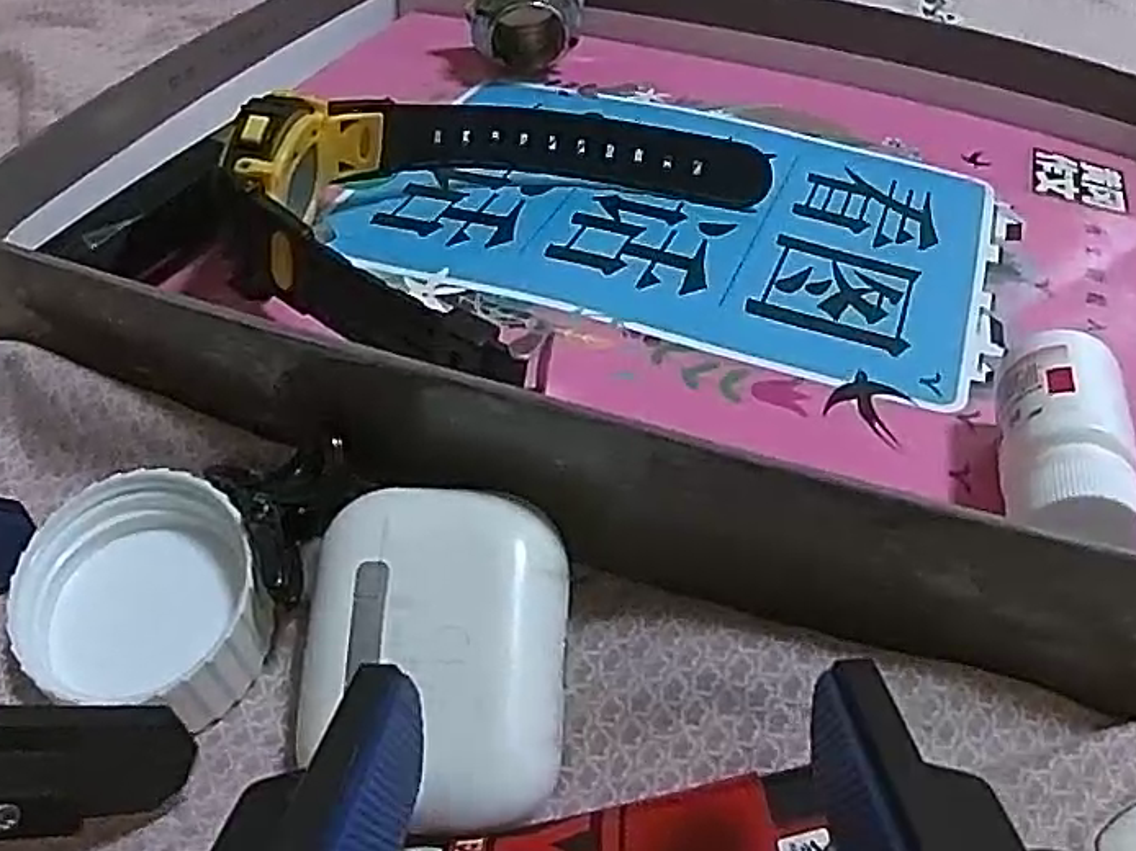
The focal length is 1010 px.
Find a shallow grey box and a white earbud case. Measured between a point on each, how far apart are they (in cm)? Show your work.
Shallow grey box: at (799, 545), depth ≈ 15.8 cm
White earbud case: at (431, 643), depth ≈ 15.6 cm
Difference across the image ≈ 6.1 cm
Depth difference = 15.8 − 15.6 = 0.2 cm
Total distance = √(difference across the image² + depth difference²) = √(6.1² + 0.2²) = 6.1 cm
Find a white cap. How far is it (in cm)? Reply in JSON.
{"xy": [139, 586], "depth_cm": 17.2}
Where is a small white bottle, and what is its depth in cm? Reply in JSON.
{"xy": [1072, 423], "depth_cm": 16.5}
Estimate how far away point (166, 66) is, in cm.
27.3
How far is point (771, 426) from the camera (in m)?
0.201
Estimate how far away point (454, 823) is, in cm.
14.8
